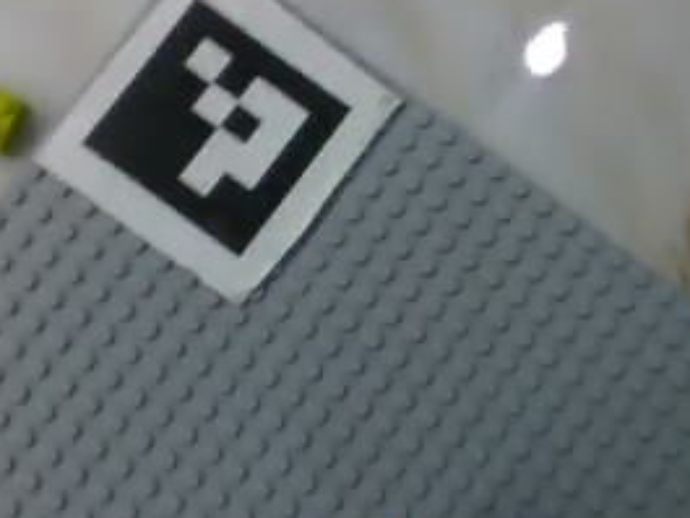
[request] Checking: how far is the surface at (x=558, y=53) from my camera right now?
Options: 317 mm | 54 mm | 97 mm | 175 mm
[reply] 317 mm
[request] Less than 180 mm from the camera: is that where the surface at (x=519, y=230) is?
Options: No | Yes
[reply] No
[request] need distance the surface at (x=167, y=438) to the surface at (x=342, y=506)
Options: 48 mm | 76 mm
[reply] 48 mm
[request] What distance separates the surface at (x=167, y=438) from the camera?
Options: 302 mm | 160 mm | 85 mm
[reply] 302 mm
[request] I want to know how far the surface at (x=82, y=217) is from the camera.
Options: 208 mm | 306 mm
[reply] 306 mm
